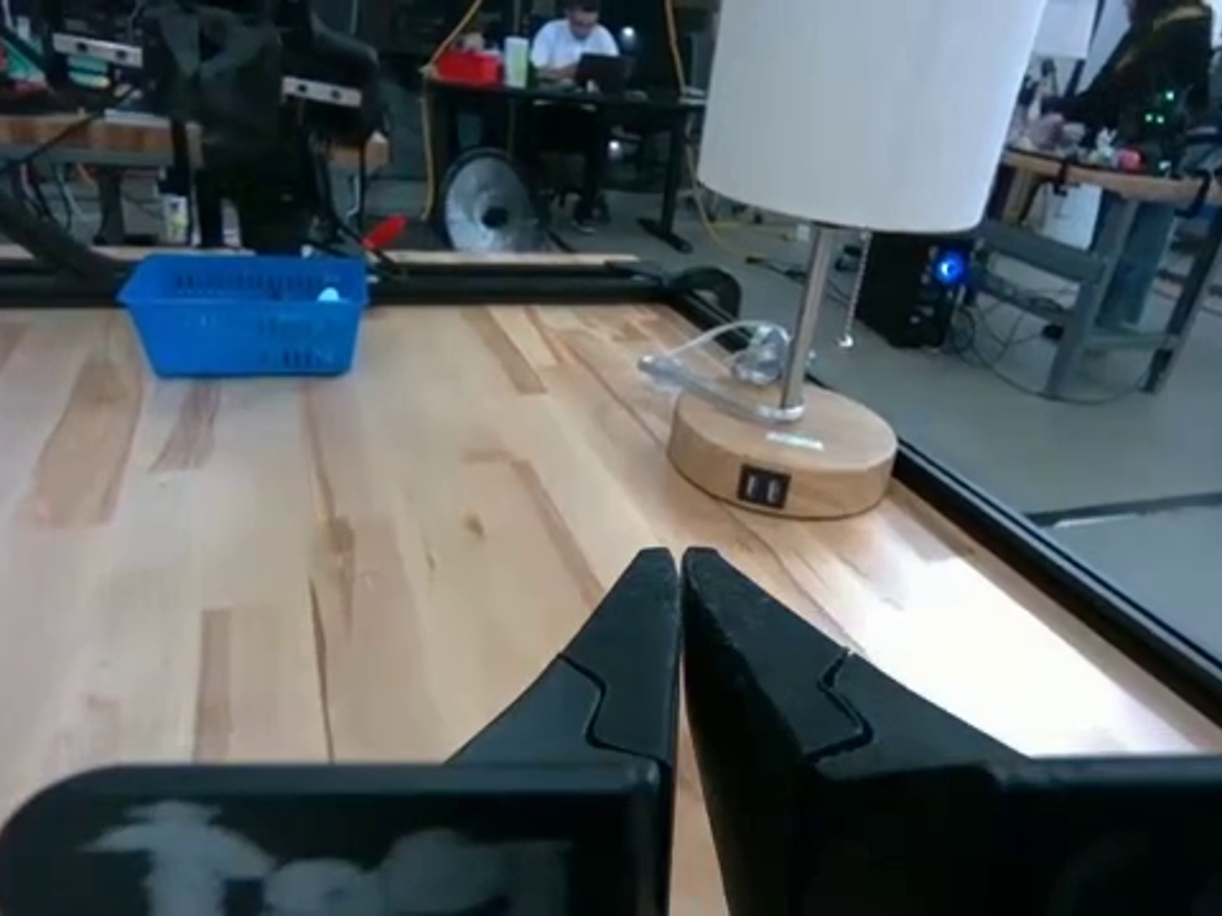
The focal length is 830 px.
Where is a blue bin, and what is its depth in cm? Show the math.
Pixel: (227, 314)
Endpoints: (133, 315), (360, 315)
Size in the image = 360 − 133 = 227 px
Actual size ≈ 13.7 cm
Depth = focal length × actual size / size in the image = 830 × 13.7 / 227 = 50.1 cm
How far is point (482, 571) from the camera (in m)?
0.393
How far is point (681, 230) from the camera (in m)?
4.576
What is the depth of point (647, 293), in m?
0.816
